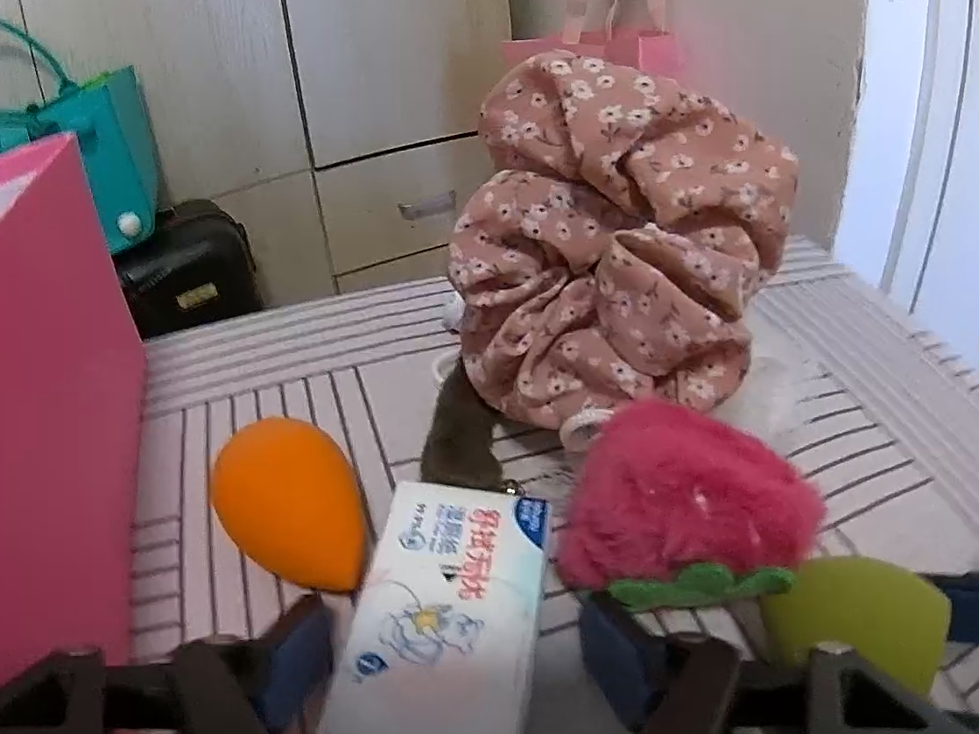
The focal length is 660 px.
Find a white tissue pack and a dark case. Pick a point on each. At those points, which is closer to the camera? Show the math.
White tissue pack: at (444, 625), depth: about 14.4 cm
Dark case: at (190, 266), depth: about 70.1 cm
Comparison: 14.4 < 70.1
Closer: white tissue pack
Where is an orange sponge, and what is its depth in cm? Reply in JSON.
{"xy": [291, 516], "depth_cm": 16.2}
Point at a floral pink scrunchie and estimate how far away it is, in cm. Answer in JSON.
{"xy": [619, 249], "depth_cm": 15.3}
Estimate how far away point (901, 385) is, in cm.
23.1
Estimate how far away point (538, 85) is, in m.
0.16
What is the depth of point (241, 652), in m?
0.11
